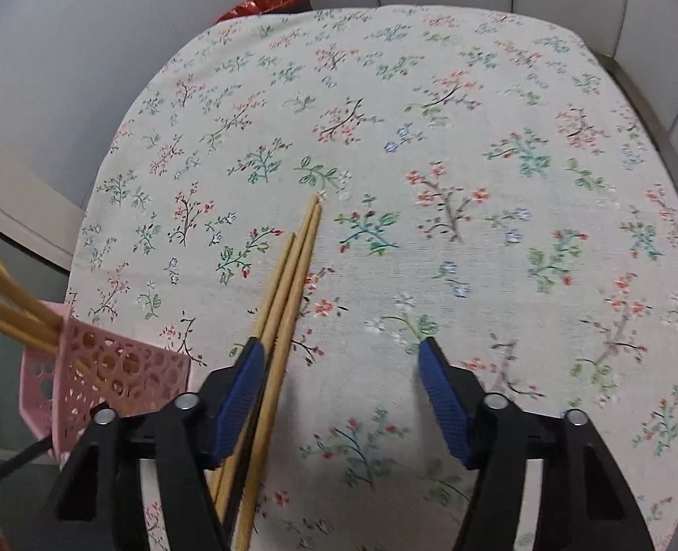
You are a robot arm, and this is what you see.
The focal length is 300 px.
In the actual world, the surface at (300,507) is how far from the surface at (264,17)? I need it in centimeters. That's roughly 54.7 cm.
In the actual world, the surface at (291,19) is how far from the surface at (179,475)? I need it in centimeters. That's roughly 48.8 cm.
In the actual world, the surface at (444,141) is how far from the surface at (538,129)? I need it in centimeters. That's roughly 8.0 cm.
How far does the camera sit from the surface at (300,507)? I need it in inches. 5.1 in or so.
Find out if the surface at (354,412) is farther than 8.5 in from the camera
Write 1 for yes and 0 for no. 0
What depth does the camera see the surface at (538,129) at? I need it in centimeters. It's 16.8 cm away.
